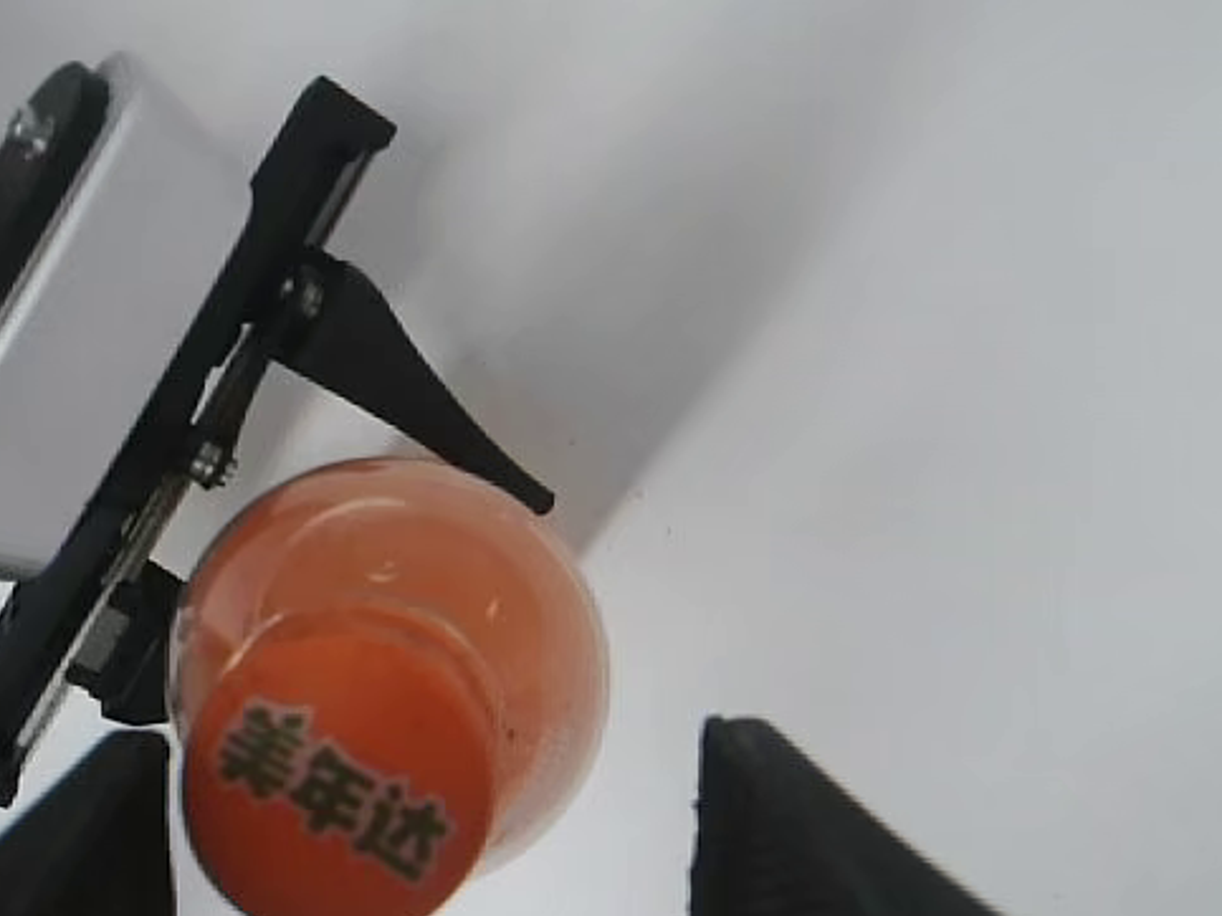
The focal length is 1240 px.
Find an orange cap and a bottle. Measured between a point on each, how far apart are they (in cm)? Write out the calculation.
Orange cap: pixel (335, 778), depth ≈ 10.7 cm
Bottle: pixel (390, 656), depth ≈ 10.8 cm
Gap across the image ≈ 1.1 cm
Depth gap = 10.8 − 10.7 = 0.1 cm
Distance = √(gap across the image² + depth gap²) = √(1.1² + 0.1²) = 1.1 cm
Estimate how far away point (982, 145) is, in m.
0.332
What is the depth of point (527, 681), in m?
0.140
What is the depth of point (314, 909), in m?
0.108
